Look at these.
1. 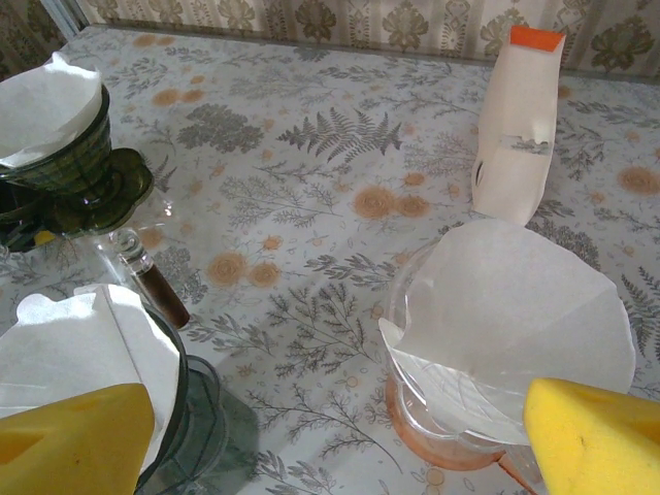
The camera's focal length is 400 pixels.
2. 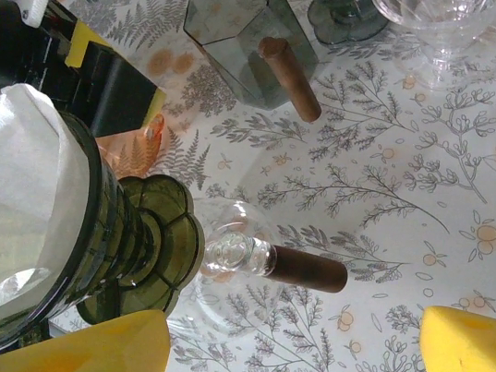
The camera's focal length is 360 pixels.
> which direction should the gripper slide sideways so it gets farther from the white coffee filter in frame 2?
Right
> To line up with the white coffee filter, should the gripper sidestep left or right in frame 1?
Right
